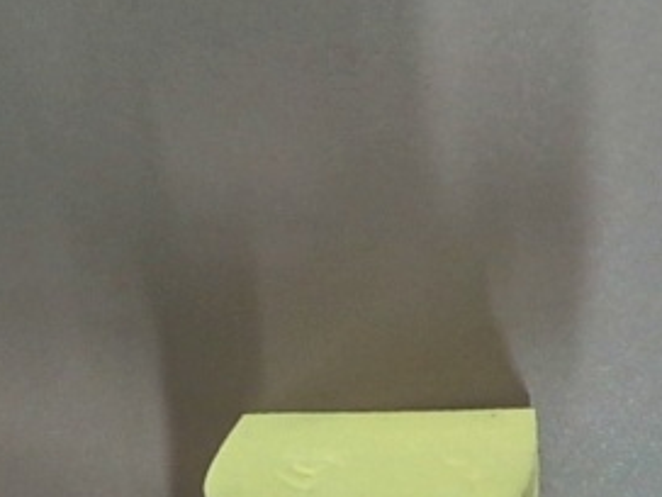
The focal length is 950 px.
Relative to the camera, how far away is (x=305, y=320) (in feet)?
0.62

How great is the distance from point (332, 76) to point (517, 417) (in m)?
0.07

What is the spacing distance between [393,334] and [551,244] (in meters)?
0.04

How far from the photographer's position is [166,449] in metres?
0.20

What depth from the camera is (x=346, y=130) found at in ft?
0.60

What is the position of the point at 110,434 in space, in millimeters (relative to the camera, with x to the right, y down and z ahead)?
(-45, 38, 199)

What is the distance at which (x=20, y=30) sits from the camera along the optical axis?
0.19 metres

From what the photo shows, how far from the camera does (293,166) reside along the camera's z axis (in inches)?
7.28

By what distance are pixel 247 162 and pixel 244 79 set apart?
0.02 meters

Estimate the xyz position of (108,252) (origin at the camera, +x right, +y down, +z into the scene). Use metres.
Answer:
(-0.044, 0.001, 0.192)

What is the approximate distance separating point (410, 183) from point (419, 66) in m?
0.02

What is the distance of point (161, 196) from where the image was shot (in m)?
0.19

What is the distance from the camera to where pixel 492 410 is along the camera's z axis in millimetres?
185

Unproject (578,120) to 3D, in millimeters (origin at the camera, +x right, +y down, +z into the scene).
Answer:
(47, -24, 176)

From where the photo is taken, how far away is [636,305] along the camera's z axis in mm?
181

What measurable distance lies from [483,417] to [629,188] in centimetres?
5.3

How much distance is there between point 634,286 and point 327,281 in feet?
0.20

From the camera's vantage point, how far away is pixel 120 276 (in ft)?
0.63
